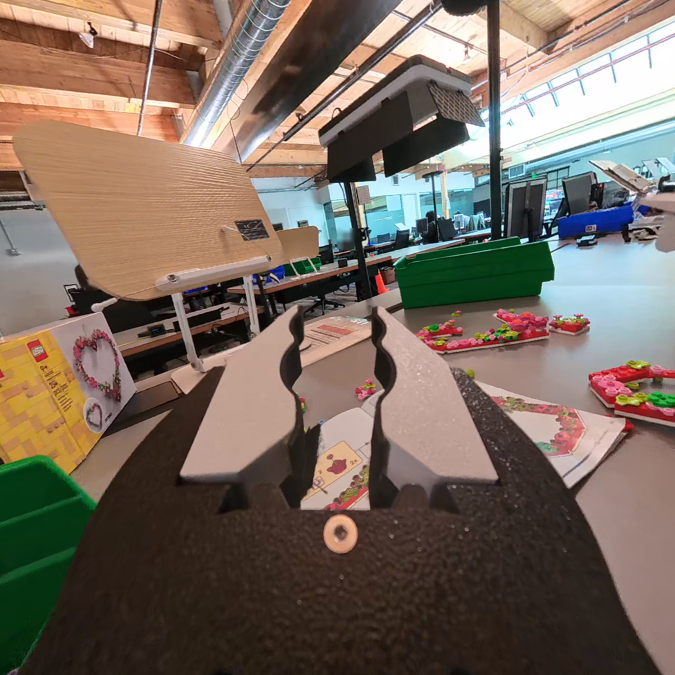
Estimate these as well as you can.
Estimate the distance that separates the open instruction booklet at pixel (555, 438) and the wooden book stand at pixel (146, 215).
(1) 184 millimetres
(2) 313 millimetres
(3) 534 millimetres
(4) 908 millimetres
3
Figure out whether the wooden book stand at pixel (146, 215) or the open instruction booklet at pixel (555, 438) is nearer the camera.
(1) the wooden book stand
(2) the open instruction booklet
2
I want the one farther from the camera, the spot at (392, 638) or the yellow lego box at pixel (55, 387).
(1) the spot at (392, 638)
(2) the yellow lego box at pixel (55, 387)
2
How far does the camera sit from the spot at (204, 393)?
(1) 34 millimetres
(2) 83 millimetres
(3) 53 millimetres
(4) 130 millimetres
2
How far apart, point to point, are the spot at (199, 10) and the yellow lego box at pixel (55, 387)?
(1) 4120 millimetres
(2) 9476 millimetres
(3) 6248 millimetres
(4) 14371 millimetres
1
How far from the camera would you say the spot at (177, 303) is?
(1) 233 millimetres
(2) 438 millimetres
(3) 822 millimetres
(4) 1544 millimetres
2
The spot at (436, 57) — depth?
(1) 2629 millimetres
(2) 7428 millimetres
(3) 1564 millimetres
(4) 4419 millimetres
4
